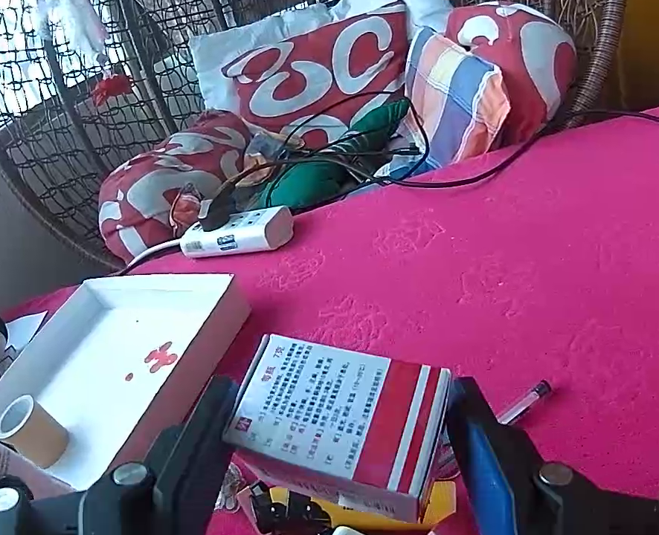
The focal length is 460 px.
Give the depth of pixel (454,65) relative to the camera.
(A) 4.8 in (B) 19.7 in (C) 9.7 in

B

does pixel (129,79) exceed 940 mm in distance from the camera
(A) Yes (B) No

B

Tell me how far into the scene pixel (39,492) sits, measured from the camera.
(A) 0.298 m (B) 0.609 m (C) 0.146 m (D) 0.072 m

C

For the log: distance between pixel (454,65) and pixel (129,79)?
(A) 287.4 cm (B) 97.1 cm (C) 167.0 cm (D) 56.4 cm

D

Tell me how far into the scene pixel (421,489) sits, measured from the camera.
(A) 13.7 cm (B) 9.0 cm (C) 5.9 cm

B

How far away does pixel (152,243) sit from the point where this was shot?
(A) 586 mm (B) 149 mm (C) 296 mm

A

